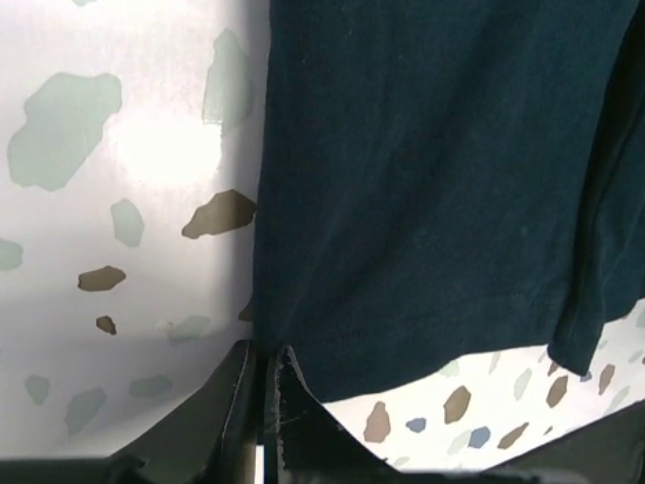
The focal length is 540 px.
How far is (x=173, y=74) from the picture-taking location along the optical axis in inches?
4.38

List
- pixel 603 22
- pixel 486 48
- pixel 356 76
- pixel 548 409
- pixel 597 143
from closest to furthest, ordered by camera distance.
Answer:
pixel 356 76 < pixel 486 48 < pixel 603 22 < pixel 597 143 < pixel 548 409

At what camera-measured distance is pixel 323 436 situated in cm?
8.2

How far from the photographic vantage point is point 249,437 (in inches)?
3.33

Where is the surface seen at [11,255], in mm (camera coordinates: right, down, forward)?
(-64, 3, 107)

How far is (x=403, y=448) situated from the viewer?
0.210 m

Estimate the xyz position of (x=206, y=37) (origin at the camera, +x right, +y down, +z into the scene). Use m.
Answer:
(-0.024, -0.043, 0.112)

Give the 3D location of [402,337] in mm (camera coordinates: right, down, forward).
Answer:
(27, 32, 181)

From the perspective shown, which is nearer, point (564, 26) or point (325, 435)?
point (325, 435)

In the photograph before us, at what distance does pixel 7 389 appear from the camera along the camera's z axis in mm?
117

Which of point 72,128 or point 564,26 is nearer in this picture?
point 72,128

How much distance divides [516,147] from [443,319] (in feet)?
0.205

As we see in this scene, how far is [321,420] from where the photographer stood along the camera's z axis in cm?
8.9

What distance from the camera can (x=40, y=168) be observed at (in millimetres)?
104

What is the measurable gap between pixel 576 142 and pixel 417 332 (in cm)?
8.8

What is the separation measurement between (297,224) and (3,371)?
0.254 feet

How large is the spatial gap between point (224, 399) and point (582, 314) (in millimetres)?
186

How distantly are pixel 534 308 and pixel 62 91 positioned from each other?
190mm

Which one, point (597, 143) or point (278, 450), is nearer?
point (278, 450)

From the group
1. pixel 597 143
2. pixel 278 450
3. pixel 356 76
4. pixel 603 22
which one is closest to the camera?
pixel 278 450

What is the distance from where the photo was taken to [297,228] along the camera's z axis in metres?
0.139

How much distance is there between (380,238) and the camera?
0.160 metres

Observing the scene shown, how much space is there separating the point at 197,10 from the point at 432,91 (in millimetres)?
72
